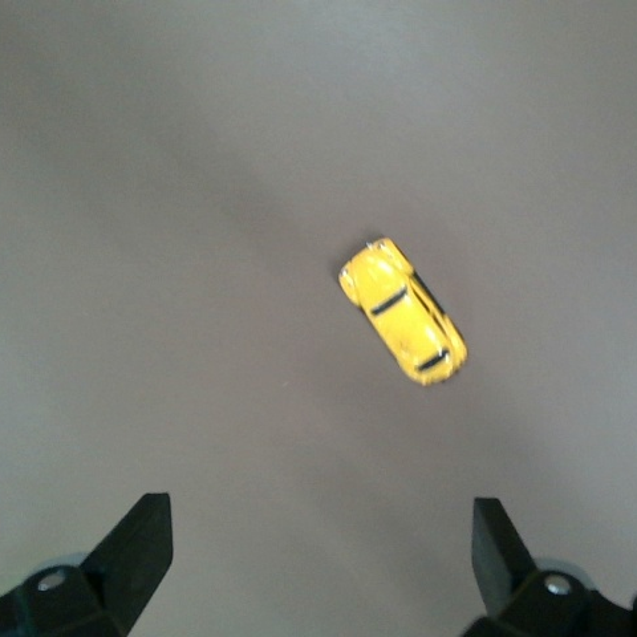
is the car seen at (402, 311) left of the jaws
no
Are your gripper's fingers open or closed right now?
They're open.
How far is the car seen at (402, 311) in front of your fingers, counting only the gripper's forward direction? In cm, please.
17.7
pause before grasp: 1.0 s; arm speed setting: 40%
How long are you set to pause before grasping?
1.0 s
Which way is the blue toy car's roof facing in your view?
The toy car is yellow, not blue.
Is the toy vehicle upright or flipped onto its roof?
The toy vehicle is upright, with its roof facing up.
